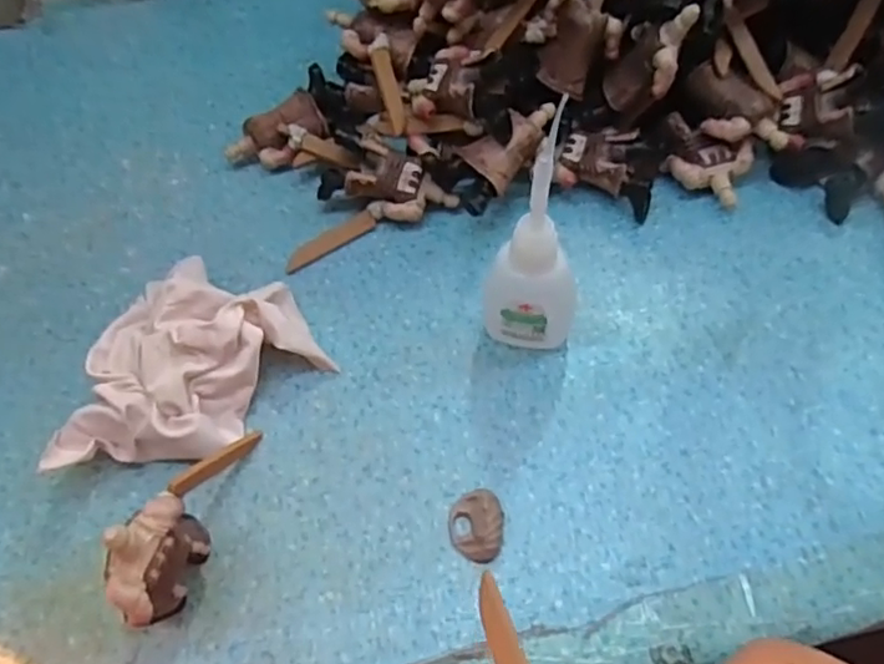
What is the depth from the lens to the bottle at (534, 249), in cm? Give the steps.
Edges: (563, 97), (561, 346)
Physical size across the line of sight ≈ 8.5 cm
Size in pixels = √((563 − 561)² + (346 − 97)²) = 249 px
Focal length ≈ 710 px
Distance from the camera = focal length × physical size ÷ size in pixels = 710 × 8.5 ÷ 249 = 24.2 cm
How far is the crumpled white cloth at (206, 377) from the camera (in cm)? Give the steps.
Edges: (38, 470), (292, 293)
Physical size across the line of sight ≈ 11.8 cm
Size in pixels = √((292 − 38)² + (470 − 293)²) = 310 px
Distance from the camera = focal length × physical size ÷ size in pixels = 710 × 11.8 ÷ 310 = 27.0 cm
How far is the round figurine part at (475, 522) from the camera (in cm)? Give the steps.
Edges: (477, 489), (477, 564)
Physical size across the line of sight ≈ 2.6 cm
Size in pixels = 564 − 489 = 75 px
Distance from the camera = focal length × physical size ÷ size in pixels = 710 × 2.6 ÷ 75 = 24.6 cm
